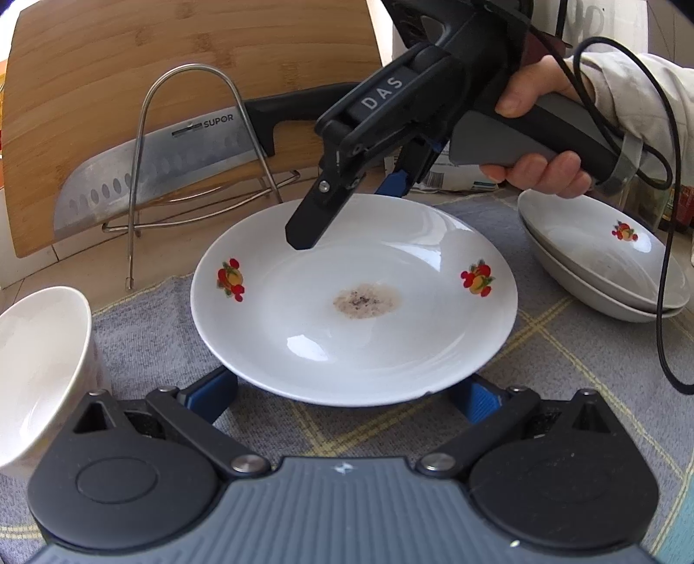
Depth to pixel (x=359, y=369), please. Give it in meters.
0.148 meters
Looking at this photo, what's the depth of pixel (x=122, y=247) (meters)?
0.261 meters
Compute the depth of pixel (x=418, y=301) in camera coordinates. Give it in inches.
7.1 inches
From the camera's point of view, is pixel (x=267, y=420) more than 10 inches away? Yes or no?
no
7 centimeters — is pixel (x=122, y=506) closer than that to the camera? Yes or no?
yes
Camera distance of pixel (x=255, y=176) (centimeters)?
23.4 centimeters
